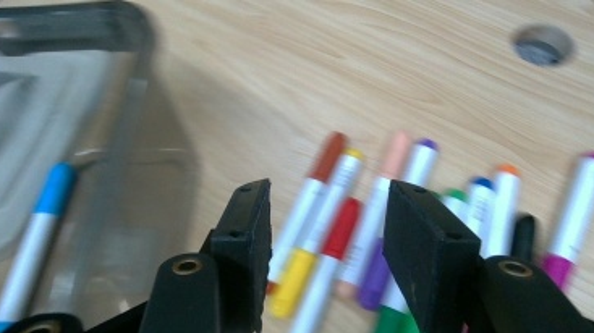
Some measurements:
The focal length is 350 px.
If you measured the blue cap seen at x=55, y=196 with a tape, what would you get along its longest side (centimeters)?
approx. 4.3 centimeters

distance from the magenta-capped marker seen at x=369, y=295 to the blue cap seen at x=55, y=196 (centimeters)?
approx. 25.7 centimeters

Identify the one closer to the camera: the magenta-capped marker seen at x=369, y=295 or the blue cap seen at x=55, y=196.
the magenta-capped marker

